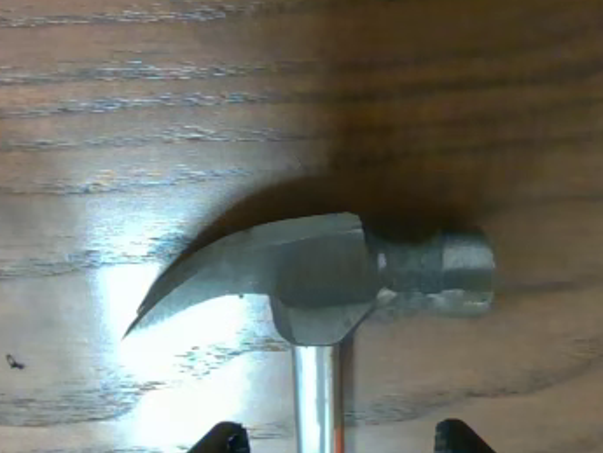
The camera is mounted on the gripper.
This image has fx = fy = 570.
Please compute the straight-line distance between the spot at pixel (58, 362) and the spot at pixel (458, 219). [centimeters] 9.0 centimeters
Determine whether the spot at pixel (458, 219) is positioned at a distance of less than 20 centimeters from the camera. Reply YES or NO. YES
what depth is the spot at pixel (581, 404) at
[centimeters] 12.0 centimeters
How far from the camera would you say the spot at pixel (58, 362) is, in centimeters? 12.4 centimeters
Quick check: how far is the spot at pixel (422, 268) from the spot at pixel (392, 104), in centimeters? 2.9 centimeters
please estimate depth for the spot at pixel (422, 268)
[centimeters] 9.5 centimeters
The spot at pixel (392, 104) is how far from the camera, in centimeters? 9.9 centimeters
